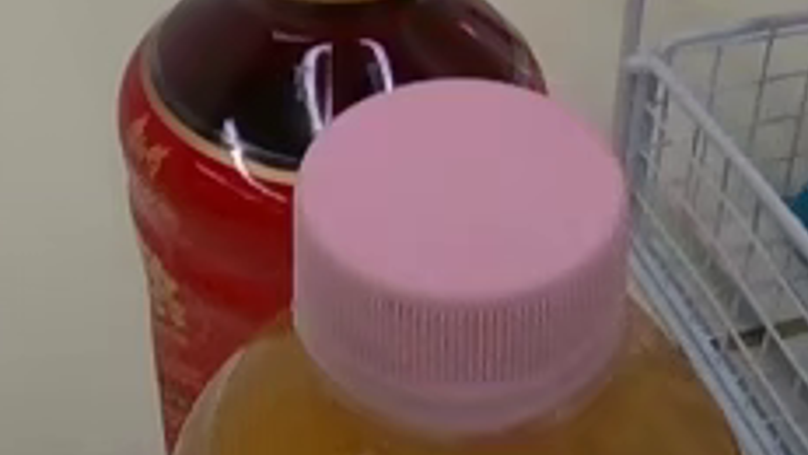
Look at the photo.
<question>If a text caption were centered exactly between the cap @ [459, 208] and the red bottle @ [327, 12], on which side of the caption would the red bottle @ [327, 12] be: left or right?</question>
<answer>left</answer>
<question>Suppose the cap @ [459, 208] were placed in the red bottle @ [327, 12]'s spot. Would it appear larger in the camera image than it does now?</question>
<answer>no</answer>
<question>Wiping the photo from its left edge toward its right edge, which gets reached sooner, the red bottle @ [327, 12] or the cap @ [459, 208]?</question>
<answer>the red bottle</answer>
